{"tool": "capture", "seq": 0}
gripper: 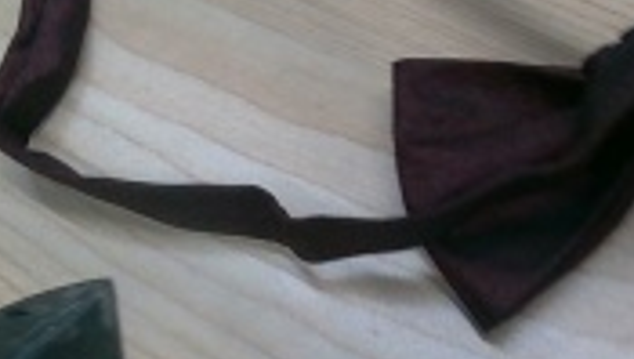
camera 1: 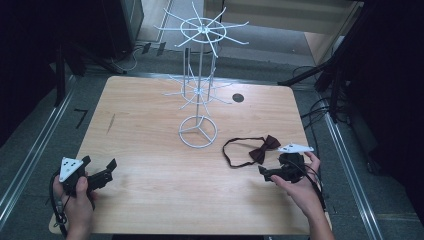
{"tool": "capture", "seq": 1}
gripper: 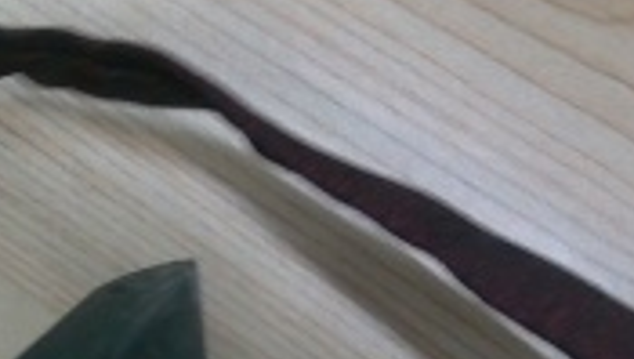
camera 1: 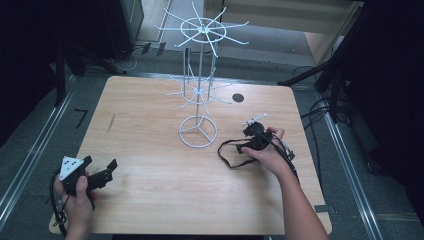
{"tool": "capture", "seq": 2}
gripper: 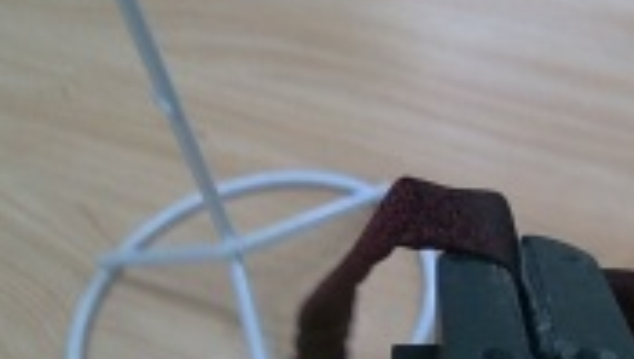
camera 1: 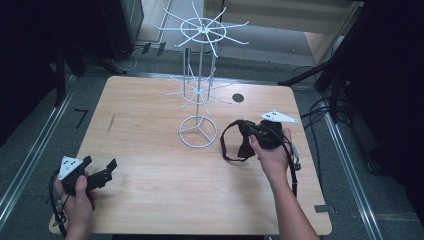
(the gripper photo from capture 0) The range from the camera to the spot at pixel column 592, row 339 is 14 centimetres.
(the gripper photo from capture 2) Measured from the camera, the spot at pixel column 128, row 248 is 33 centimetres away.
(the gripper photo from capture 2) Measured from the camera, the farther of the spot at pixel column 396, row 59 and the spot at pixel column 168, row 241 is the spot at pixel column 396, row 59.
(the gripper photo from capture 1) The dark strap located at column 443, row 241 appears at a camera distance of 12 centimetres.
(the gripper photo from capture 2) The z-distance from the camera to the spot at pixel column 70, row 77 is 44 centimetres.
